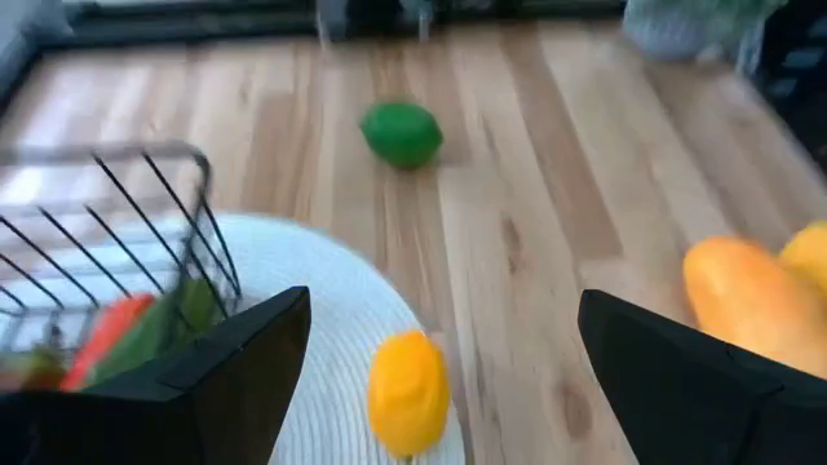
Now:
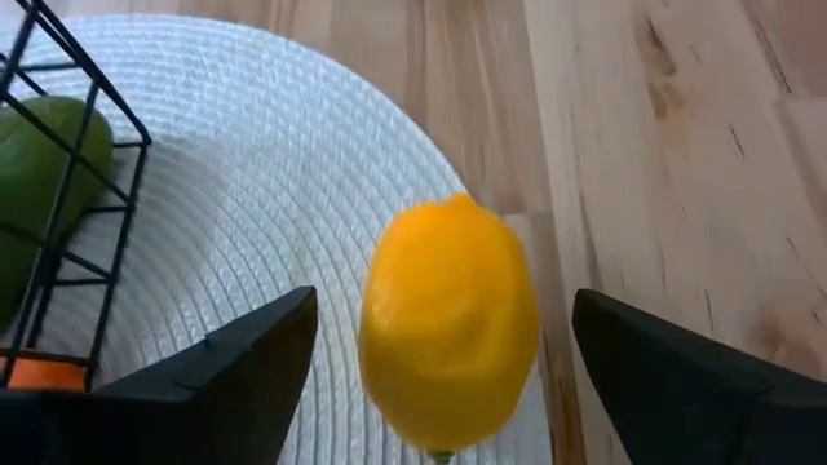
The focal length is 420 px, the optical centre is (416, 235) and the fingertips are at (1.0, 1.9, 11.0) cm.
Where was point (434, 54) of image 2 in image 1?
[395, 241]
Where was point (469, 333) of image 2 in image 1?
[418, 394]
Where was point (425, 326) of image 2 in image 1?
[398, 394]
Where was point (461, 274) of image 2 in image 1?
[414, 367]
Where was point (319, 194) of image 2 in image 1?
[339, 328]
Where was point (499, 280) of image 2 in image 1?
[431, 368]
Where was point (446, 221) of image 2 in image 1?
[408, 344]
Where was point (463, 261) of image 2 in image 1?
[412, 363]
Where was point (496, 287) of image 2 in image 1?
[430, 371]
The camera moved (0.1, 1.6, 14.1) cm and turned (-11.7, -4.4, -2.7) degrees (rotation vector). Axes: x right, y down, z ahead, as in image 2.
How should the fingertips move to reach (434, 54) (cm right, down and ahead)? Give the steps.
In image 1: (395, 241)
Lens distortion: small
With the camera's turn undone = (395, 241) rotated by (11.7, 4.4, 2.7) degrees = (429, 154)
Disparity in y = 154 - 54 = 100 px
Pixels from centre = 154 - 235 = -81 px
Depth = (focal length * move down - pixels from centre * move ahead) / disparity = (420 * 1.6 - (-81) * 14.1) / 100 = (672 - (-1142.1)) / 100 = 1814.1 / 100 = 18.1 cm
Right of the camera = (x - centre x) * depth / focal length = (434 - 416) * 18.1 / 420 = 0.8 cm
Down from the camera = (y - centre y) * depth / focal length = (54 - 235) * 18.1 / 420 = -7.8 cm
Offset = (right, down, depth) - fingertips = (0.8, -7.8, 18.1) - (1.0, 1.9, 11.0) = (-0.2, -9.7, 7.1) cm
If I closed now, would that point be between the fingertips? no
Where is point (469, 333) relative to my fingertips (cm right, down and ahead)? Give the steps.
In image 1: (418, 394)
Lens distortion: small, but there's too little parallax to triangulate reliably
Depth by eye ~ 9.7 cm
Right of the camera = (x - centre x) * depth / focal length = (469 - 416) * 9.7 / 420 = 1.2 cm
Down from the camera = (y - centre y) * depth / focal length = (333 - 235) * 9.7 / 420 = 2.3 cm
Offset = (right, down, depth) - fingertips = (1.2, 2.3, 9.7) - (1.0, 1.9, 11.0) = (0.2, 0.4, -1.3) cm
If I closed now, would that point be between the fingertips? yes
